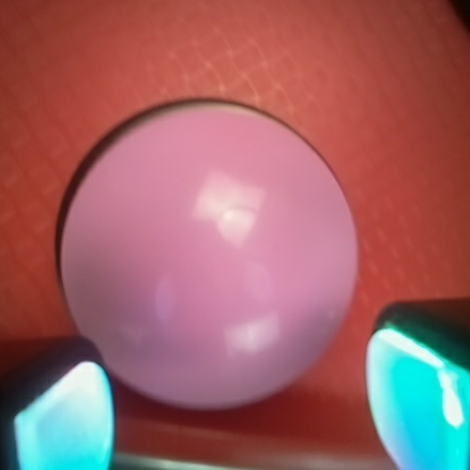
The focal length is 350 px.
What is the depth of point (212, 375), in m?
0.08
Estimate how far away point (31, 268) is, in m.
0.11
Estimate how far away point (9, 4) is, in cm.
9.9
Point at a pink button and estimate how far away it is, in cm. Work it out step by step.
Position in the image: (209, 242)
Edges: (127, 383), (288, 128)
Size in pixels = sqrt((288 - 127)^2 + (383 - 128)^2) = 302 px
Actual size ≈ 7.1 cm
Depth = focal length * actual size / size in pixels = 350 * 7.1 / 302 = 8.2 cm
